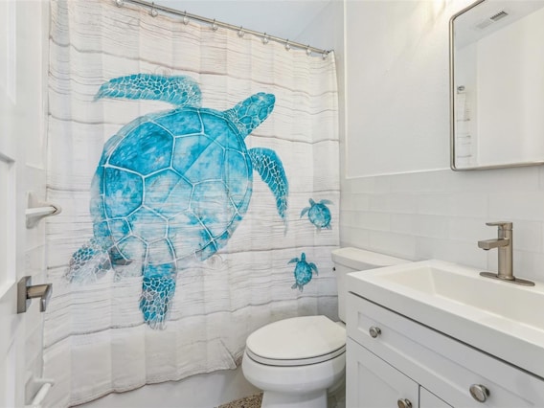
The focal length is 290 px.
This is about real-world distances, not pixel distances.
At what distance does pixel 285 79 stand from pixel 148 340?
5.19 ft

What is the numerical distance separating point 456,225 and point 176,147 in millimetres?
1310

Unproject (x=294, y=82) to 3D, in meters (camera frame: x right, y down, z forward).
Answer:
(0.14, -0.73, 1.78)

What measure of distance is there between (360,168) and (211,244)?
3.07 feet

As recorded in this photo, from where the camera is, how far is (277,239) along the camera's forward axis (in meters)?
1.73

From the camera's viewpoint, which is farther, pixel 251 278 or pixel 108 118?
pixel 251 278

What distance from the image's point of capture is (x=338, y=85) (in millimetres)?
1845

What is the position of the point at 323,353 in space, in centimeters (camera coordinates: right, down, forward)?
(22, 63, 123)

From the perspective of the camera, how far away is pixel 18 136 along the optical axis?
0.63 m

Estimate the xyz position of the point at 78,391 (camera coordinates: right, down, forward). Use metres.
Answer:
(-0.85, 0.82, 1.32)

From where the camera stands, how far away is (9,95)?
0.56 metres

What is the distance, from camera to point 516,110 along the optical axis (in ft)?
3.17

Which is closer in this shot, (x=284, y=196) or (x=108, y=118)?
(x=108, y=118)

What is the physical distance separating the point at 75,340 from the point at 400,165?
5.51 feet

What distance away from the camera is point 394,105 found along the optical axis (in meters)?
1.45

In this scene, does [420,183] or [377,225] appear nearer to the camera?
[420,183]

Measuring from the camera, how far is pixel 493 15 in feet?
3.37

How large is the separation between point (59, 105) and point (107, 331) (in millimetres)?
1006

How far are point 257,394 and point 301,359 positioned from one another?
74 cm

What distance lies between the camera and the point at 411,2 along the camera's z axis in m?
1.34

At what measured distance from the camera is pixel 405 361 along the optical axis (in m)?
0.81
